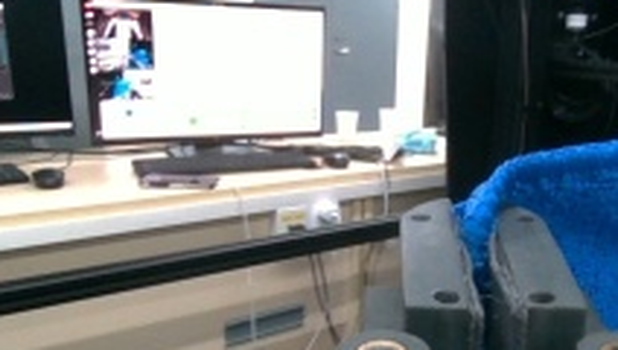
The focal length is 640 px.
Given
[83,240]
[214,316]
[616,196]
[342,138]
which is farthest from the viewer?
[342,138]

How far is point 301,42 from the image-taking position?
1.776 m

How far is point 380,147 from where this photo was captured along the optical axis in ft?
6.152

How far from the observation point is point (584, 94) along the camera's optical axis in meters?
1.344

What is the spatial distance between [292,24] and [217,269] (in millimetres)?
882

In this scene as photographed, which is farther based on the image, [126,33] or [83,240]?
[126,33]

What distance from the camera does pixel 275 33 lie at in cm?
174.3

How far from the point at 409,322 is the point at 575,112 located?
1.412 metres

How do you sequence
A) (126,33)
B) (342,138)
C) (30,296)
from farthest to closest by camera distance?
1. (342,138)
2. (126,33)
3. (30,296)

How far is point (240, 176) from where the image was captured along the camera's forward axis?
1535mm

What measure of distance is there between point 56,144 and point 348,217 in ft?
2.410

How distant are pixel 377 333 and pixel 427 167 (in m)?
1.647

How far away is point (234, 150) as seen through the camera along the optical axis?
1.750 metres

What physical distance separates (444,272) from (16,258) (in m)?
1.248

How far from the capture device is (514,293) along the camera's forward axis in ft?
0.263

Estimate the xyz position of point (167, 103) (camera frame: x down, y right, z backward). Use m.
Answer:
(-0.177, -0.347, -1.683)

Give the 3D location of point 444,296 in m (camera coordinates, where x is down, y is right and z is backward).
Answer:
(0.016, 0.018, -0.083)

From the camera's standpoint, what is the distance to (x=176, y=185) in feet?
4.755

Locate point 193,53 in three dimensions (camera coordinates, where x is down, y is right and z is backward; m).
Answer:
(-0.302, -0.281, -1.678)

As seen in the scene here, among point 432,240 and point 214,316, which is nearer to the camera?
point 432,240

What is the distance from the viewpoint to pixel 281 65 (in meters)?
1.771

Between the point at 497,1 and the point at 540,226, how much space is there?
52.80 inches

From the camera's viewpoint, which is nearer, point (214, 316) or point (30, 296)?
point (30, 296)
